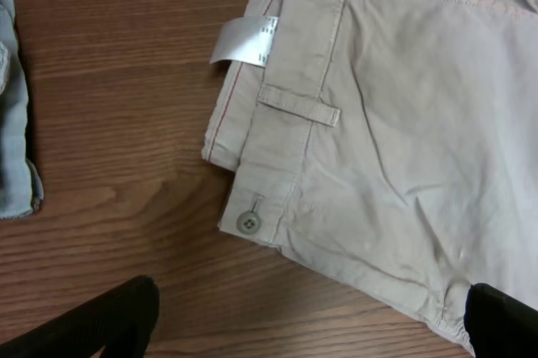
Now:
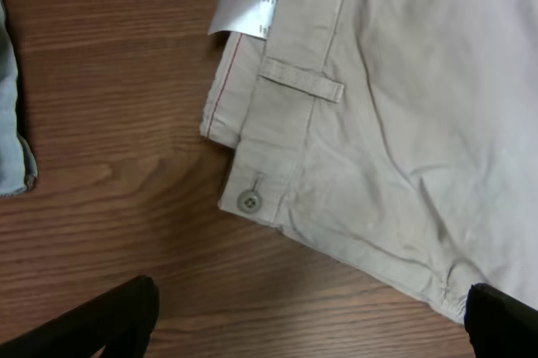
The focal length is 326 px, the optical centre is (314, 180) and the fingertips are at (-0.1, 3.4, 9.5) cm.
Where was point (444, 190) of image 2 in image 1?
[438, 209]
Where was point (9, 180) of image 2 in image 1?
[16, 204]
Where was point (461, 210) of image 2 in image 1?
[456, 229]
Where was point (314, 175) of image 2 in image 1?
[312, 196]
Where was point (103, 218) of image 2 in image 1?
[106, 240]
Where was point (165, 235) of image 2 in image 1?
[167, 256]
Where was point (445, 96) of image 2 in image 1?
[437, 119]
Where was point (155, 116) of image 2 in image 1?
[158, 140]
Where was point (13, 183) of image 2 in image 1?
[20, 206]
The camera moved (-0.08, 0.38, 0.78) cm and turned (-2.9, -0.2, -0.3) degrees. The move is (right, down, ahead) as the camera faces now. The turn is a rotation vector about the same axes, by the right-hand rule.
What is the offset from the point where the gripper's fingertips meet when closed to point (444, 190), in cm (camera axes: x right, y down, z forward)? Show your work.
Same point in image 1: (438, 209)
Lens distortion: small
With the camera's turn undone = (438, 209) rotated by (2.9, 0.2, 0.3) degrees = (439, 193)
Parallax in x = 439 - 444 = -5 px, too small to triangulate
Estimated depth ~ 26.6 cm
Right of the camera = (x - centre x) * depth / focal length = (444 - 314) * 26.6 / 326 = 10.6 cm
Down from the camera = (y - centre y) * depth / focal length = (190 - 180) * 26.6 / 326 = 0.8 cm
Offset = (right, down, depth) - fingertips = (10.6, 0.8, 26.6) - (-0.1, 3.4, 9.5) = (10.7, -2.6, 17.1) cm
Between the fingers? no
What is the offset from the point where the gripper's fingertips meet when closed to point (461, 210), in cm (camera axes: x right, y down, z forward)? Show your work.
Same point in image 1: (456, 229)
Lens distortion: small
With the camera's turn undone = (456, 229) rotated by (2.9, 0.2, 0.3) degrees = (456, 213)
Parallax in x = 456 - 461 = -5 px, too small to triangulate
Estimated depth ~ 26.8 cm
Right of the camera = (x - centre x) * depth / focal length = (461 - 314) * 26.8 / 326 = 12.1 cm
Down from the camera = (y - centre y) * depth / focal length = (210 - 180) * 26.8 / 326 = 2.5 cm
Offset = (right, down, depth) - fingertips = (12.1, 2.5, 26.8) - (-0.1, 3.4, 9.5) = (12.2, -0.9, 17.3) cm
Between the fingers? no
